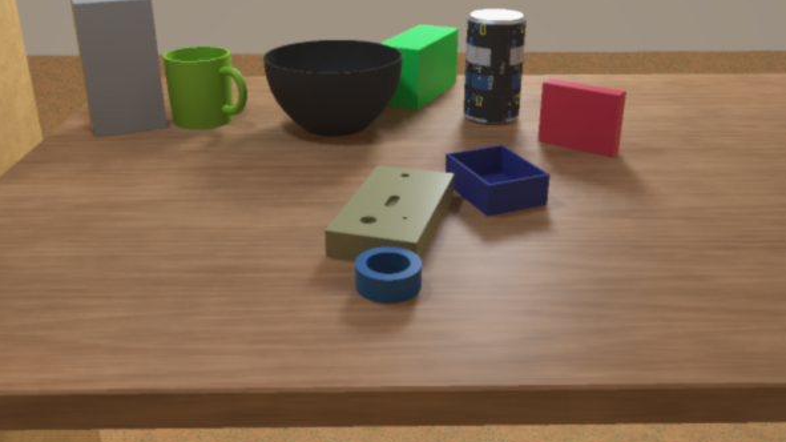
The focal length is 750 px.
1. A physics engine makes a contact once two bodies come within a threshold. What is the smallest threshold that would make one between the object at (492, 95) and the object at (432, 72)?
Approximately 6 cm.
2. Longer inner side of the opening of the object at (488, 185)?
Approximately 8 cm.
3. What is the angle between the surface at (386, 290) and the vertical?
Approximately 0 deg.
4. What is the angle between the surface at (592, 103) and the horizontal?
Approximately 90 deg.
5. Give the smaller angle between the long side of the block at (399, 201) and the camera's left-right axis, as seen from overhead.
Approximately 74 deg.
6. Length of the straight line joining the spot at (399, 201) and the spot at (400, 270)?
Approximately 8 cm.
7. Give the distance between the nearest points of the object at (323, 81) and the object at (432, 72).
Approximately 2 cm.
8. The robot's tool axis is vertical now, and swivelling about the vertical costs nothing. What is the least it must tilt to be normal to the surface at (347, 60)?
Approximately 79 deg.
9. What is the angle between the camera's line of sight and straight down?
Approximately 64 deg.
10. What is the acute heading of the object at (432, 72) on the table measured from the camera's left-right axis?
Approximately 65 deg.
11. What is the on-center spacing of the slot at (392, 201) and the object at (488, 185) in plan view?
Approximately 12 cm.
